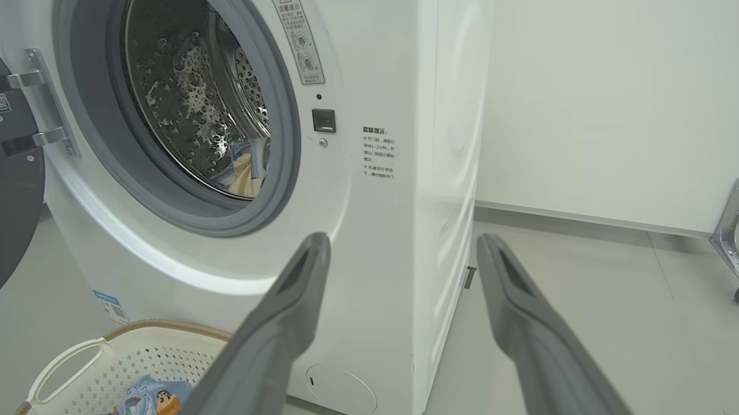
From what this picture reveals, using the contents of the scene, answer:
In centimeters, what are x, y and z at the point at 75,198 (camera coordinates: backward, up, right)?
(-52.9, 1.2, -41.0)

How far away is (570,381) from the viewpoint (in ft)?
0.201

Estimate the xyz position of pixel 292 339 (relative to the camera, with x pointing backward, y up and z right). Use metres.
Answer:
(-0.076, -0.027, -0.016)

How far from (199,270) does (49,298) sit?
0.571 metres

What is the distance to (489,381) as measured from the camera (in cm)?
62.5

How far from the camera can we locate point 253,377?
62 mm

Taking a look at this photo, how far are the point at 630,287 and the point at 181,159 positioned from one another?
3.102 feet

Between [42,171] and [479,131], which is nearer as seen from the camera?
[42,171]

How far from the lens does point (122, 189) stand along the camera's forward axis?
0.511 m

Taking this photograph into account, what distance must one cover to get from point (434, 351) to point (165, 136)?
513mm

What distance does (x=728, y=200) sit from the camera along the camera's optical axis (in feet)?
2.703

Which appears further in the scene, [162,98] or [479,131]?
[479,131]

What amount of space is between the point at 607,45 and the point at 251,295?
845 millimetres

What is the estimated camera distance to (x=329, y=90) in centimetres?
32.9

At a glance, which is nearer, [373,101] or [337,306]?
[373,101]

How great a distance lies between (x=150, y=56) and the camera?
0.504 metres

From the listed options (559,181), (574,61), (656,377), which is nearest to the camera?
(656,377)

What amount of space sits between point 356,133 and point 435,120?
3.07 inches

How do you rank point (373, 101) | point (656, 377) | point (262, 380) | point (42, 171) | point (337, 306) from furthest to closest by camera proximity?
1. point (656, 377)
2. point (42, 171)
3. point (337, 306)
4. point (373, 101)
5. point (262, 380)

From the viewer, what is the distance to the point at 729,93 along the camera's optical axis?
727mm

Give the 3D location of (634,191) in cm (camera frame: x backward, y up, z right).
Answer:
(-88.6, 3.8, 65.1)

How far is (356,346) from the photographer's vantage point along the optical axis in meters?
0.461

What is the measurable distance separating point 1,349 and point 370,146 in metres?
0.869
